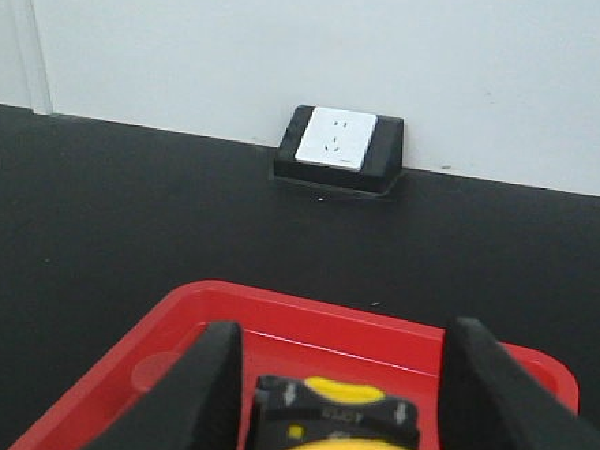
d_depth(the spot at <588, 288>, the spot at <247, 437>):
52.9 centimeters.
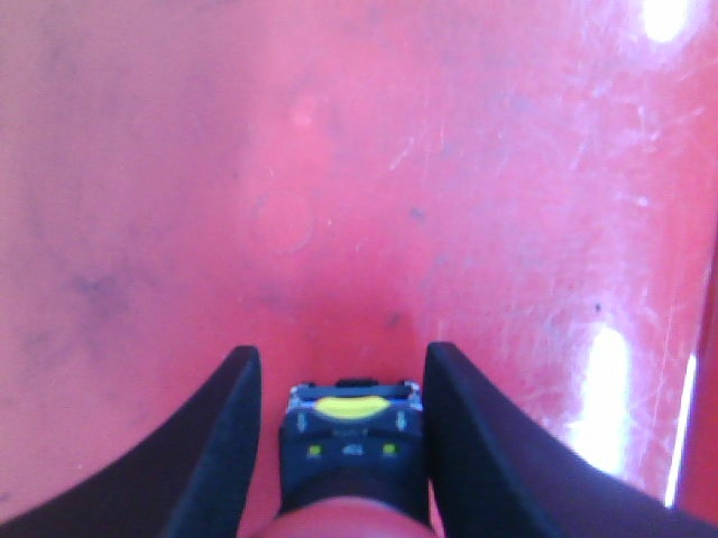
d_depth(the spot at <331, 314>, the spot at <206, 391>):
4.5 centimeters.
